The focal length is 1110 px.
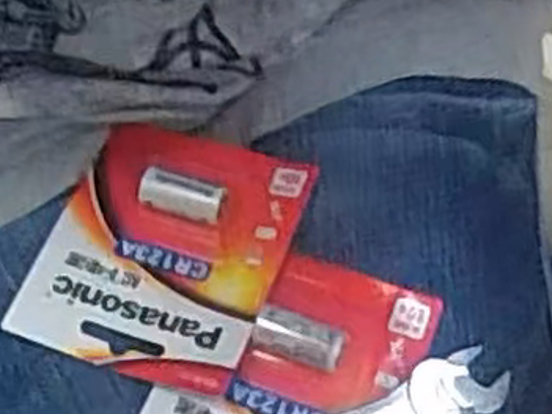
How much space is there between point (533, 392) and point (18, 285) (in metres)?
0.205

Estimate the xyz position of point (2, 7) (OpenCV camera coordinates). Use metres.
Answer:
(-0.112, -0.082, 0.451)

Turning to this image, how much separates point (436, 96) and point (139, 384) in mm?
173

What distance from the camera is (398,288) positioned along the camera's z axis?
17.10 inches

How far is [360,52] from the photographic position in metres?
0.475

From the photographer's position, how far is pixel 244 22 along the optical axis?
0.461 metres

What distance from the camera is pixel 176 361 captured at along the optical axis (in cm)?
41.5

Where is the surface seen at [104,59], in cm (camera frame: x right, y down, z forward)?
(-7.0, -6.0, 45.3)

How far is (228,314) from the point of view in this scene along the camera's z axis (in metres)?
0.426

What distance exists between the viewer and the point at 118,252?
0.443 meters

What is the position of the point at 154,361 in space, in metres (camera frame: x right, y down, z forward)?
(-0.046, 0.058, 0.416)

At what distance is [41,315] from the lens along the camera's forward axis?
425mm

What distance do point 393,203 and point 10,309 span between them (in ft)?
0.516

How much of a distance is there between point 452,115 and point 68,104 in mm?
161

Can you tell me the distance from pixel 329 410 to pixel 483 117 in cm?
14.7

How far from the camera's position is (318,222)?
455 mm

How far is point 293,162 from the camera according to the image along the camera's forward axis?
18.29 inches
